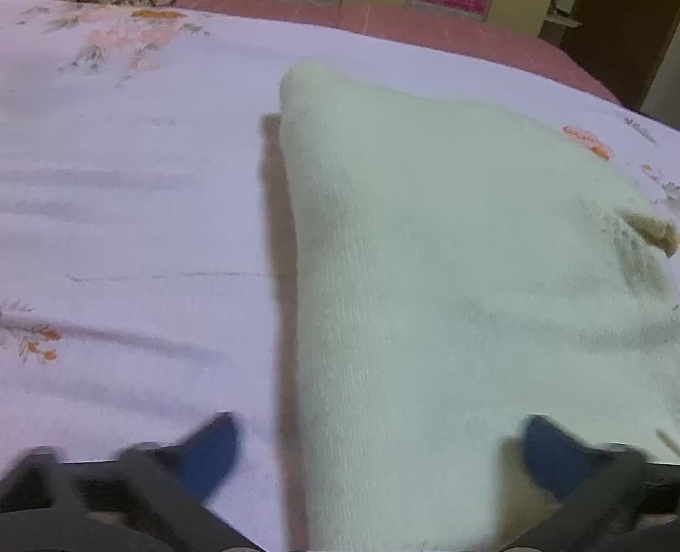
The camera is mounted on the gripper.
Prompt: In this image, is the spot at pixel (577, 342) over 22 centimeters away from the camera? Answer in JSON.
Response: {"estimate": false}

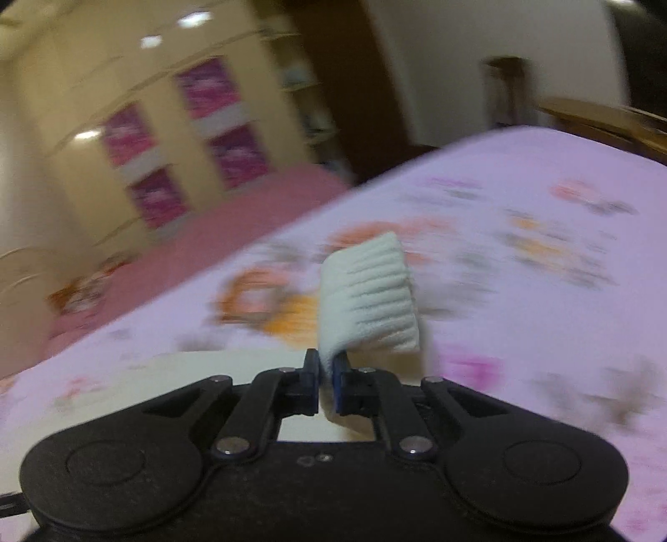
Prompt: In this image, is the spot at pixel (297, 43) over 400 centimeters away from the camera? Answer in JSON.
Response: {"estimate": false}

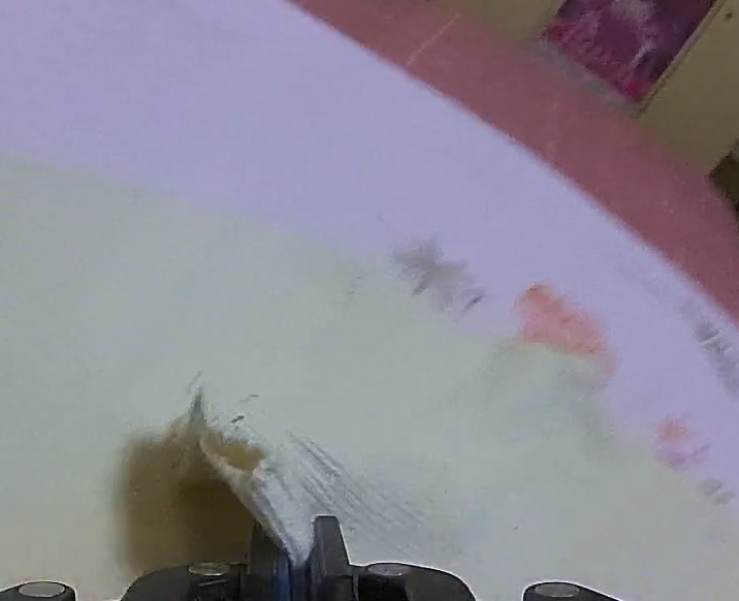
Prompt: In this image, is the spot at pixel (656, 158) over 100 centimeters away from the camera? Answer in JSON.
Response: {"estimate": true}

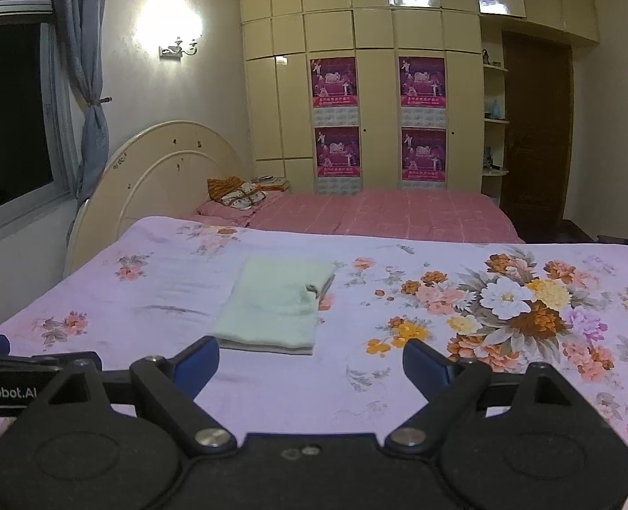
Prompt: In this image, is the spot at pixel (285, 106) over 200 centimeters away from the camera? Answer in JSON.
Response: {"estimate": true}

